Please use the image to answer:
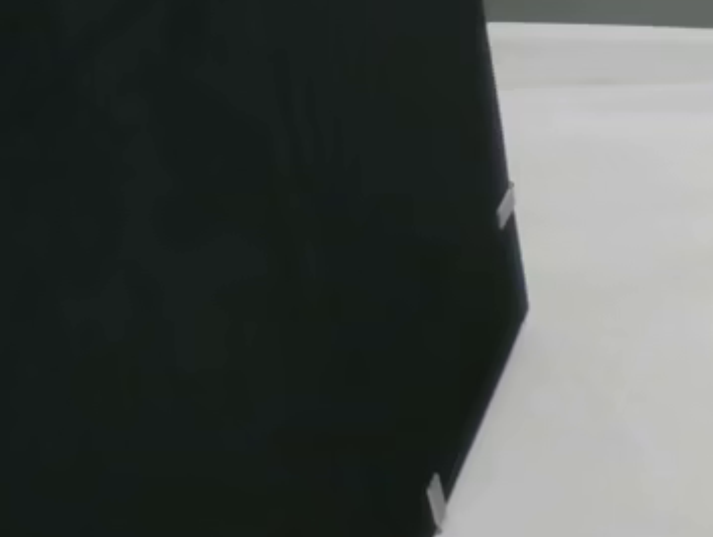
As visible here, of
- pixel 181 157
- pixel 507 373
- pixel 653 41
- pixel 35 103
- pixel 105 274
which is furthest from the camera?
pixel 653 41

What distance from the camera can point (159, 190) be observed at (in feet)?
1.790

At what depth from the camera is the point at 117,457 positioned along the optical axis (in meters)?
0.523

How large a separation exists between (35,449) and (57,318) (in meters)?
0.052

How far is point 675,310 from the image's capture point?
1.049 meters

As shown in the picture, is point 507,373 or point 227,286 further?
point 507,373

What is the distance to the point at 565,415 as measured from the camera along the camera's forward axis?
96.5cm

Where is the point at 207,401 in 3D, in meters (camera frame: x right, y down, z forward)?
(-0.072, 0.065, 0.591)

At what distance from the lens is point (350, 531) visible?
0.754 meters

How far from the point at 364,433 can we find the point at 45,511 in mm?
321

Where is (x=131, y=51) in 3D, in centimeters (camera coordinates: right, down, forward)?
(-9.6, -9.3, 52.2)

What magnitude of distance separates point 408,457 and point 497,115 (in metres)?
0.302

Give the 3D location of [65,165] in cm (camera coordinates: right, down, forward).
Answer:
(-11.6, -4.1, 48.2)

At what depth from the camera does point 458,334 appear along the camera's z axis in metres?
0.931

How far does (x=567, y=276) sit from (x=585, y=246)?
0.048 metres

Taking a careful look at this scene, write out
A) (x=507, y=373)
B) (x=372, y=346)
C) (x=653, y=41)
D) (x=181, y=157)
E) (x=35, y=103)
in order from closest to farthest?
1. (x=35, y=103)
2. (x=181, y=157)
3. (x=372, y=346)
4. (x=507, y=373)
5. (x=653, y=41)

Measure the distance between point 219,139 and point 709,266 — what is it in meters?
0.624

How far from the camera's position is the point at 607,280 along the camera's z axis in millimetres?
1099

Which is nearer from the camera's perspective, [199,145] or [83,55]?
[83,55]

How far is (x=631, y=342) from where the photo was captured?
1024 millimetres

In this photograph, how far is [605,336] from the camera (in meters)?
1.038

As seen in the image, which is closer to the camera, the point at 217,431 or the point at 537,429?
the point at 217,431

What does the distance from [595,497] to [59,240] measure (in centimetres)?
53.2
